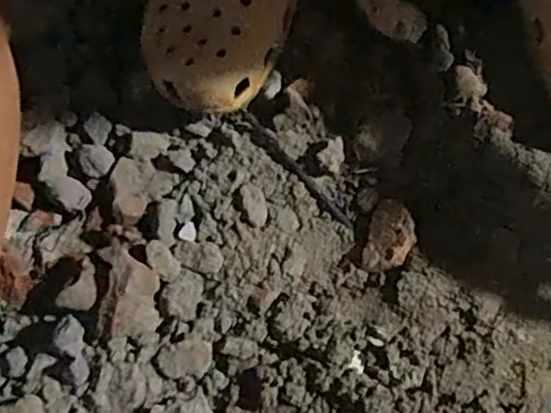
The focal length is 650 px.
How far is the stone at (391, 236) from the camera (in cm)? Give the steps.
Endpoints: (387, 199), (387, 271)
Physical size ≈ 5.4 cm
Size in pixels = 271 - 199 = 72 px
Depth = focal length × physical size / size in pixels = 650 × 5.4 / 72 = 48.8 cm
